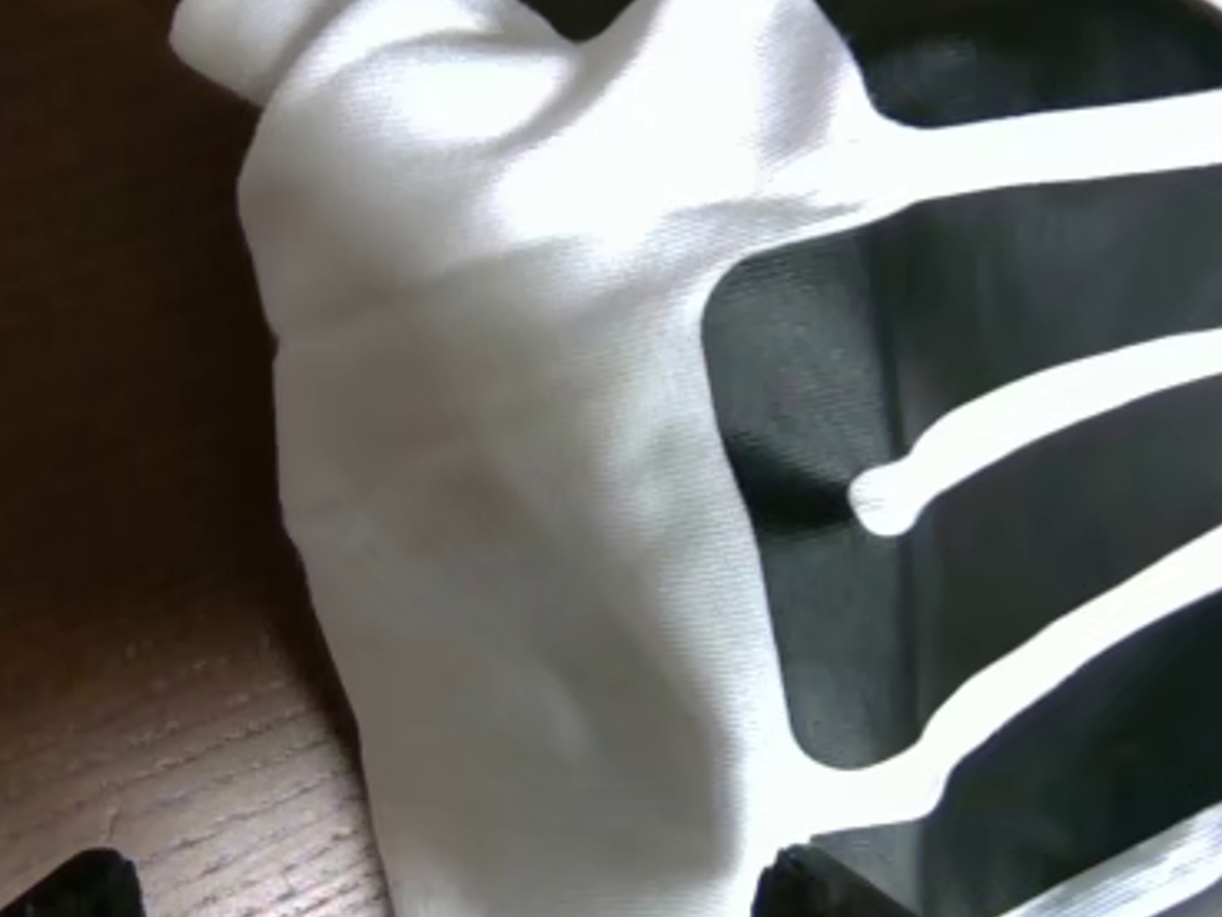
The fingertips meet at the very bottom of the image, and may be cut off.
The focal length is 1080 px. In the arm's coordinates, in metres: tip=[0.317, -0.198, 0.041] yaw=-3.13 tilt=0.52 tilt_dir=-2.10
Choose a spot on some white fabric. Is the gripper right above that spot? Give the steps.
White fabric: at (516, 184)
Spot straight below the gripper: (334, 765)
Offset right in the image: about 0.008 m
Offset up in the image: about 0.065 m
Image right, in the arm's axes = (cos(yaw), sin(yaw)) = (cos(-3.13), sin(-3.13)) = (-1.000, -0.012)
Image up, in the arm's axes = (-sin(yaw), cos(yaw)) = (0.012, -1.000)
Move = offset right * image right + offset up * image up = 0.008 * (-1.000, -0.012) + 0.065 * (0.012, -1.000) = (-0.007, -0.065) m
Target = tip + move = (0.317, -0.198) + (-0.007, -0.065) = (0.310, -0.263) m
Length of the move = sqrt((-0.007)^2 + (-0.065)^2) = 0.065 m
Lined up (within 0.02 m)? 0.065 >= 0.02, so no
